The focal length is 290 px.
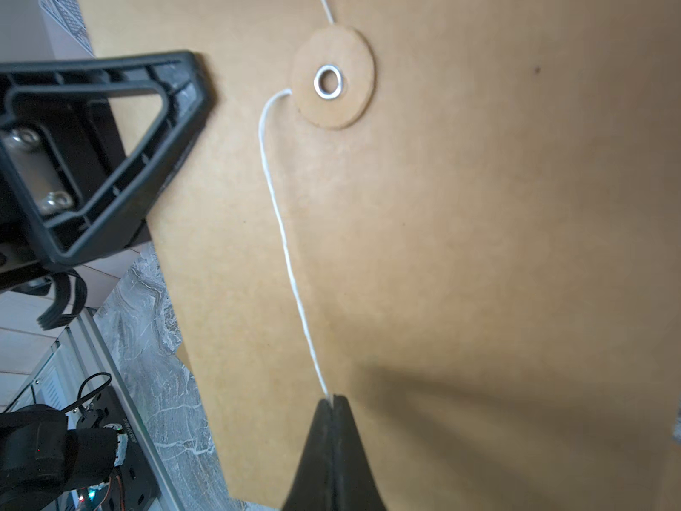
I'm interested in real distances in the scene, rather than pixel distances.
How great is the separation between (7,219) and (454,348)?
14.9 centimetres

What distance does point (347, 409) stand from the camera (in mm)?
86

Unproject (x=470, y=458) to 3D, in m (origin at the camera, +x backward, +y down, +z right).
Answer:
(-0.097, 0.063, 0.043)

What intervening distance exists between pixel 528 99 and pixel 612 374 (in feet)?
0.235

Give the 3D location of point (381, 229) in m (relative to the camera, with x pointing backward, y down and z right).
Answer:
(-0.088, -0.008, 0.012)

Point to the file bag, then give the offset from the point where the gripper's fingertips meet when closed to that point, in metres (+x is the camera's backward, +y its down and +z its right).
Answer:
(495, 230), offset (0.017, -0.056, 0.044)

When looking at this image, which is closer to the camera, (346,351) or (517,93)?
(517,93)

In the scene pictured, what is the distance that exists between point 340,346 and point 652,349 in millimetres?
85

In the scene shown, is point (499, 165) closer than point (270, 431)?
Yes

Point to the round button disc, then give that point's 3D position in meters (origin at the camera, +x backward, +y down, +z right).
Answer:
[332,82], at (-0.080, -0.046, -0.002)

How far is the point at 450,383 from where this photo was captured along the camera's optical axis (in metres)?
0.092

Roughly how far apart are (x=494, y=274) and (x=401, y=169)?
3.8 centimetres

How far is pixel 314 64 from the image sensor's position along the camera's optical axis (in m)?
0.079

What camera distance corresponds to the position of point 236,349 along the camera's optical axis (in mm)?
117

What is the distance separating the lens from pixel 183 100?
87 mm

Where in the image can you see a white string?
(283,233)

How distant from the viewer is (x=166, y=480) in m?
0.353

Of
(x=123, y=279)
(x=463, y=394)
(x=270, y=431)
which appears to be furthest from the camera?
(x=123, y=279)

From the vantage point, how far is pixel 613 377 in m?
0.079

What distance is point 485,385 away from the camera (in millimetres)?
88
